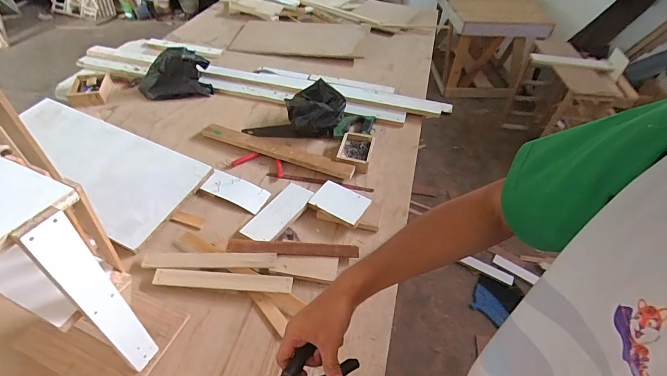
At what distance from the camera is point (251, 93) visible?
1.266 meters

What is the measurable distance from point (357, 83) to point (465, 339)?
3.688 ft

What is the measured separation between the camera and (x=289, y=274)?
0.749 meters

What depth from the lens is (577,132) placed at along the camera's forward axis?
365mm

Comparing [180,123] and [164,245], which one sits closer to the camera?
[164,245]

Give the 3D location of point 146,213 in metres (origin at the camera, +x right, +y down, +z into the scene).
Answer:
(-0.452, 0.063, 0.833)

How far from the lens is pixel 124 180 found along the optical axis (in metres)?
0.895

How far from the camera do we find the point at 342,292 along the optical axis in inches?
17.60

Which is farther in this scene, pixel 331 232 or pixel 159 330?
pixel 331 232

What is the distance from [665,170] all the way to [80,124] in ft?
4.191

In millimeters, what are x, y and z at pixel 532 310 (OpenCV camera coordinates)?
(193, 119, 334)

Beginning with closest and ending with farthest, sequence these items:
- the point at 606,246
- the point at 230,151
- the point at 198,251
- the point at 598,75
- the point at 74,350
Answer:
the point at 606,246 < the point at 74,350 < the point at 198,251 < the point at 230,151 < the point at 598,75

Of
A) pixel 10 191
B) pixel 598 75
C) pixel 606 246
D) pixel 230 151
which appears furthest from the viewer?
pixel 598 75

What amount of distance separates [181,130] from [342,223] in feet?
2.096

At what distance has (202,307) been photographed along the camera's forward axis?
70.6cm

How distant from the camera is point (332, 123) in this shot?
1.092 metres

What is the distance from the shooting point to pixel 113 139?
987mm

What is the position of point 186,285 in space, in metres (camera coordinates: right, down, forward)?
(-0.307, 0.204, 0.717)

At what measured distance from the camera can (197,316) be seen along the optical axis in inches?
27.29

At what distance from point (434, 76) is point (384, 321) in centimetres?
212.6

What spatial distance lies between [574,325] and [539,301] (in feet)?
0.168

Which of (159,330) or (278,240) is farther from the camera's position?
(278,240)

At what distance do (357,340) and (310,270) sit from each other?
0.575 feet
